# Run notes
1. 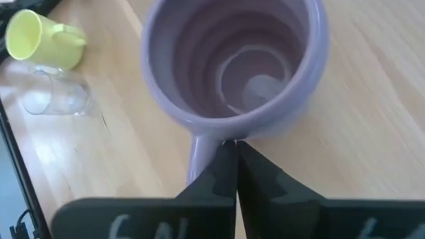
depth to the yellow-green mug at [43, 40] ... 380 millimetres
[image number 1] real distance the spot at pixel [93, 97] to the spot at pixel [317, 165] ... 401 millimetres
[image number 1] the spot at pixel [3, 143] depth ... 523 millimetres
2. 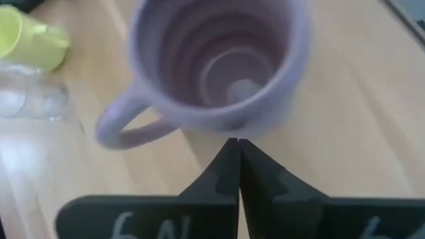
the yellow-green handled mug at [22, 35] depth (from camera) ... 358 millimetres
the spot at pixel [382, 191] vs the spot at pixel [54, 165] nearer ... the spot at pixel [382, 191]
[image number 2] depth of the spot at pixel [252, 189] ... 80 millimetres
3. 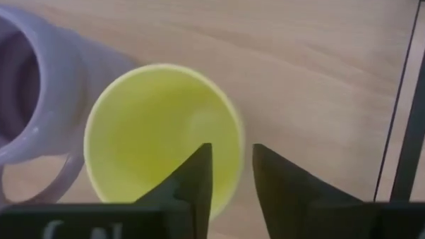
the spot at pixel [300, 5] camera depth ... 184 millimetres
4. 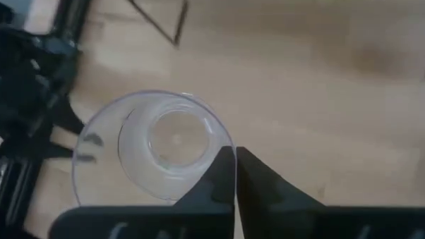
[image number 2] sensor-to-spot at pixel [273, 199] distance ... 60 millimetres
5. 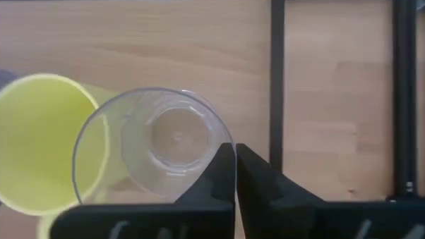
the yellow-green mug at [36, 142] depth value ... 173 millimetres
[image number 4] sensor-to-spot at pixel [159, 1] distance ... 444 millimetres
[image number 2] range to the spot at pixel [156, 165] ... 359 millimetres
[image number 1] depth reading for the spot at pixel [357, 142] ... 289 millimetres
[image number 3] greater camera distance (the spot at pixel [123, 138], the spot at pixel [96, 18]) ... the spot at pixel [96, 18]
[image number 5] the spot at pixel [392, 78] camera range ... 339 millimetres
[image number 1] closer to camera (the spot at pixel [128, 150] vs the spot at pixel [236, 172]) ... the spot at pixel [236, 172]
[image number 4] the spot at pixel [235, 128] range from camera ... 361 millimetres
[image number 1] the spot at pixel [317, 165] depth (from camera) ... 302 millimetres
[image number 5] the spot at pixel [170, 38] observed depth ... 224 millimetres
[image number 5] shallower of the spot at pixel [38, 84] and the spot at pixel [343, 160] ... the spot at pixel [38, 84]
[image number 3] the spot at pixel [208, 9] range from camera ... 193 millimetres
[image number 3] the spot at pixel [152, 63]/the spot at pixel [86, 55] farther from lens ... the spot at pixel [152, 63]
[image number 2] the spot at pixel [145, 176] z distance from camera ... 361 millimetres
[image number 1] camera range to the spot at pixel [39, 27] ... 406 millimetres
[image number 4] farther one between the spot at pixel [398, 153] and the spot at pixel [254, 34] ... the spot at pixel [254, 34]
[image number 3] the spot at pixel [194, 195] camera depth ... 61 millimetres
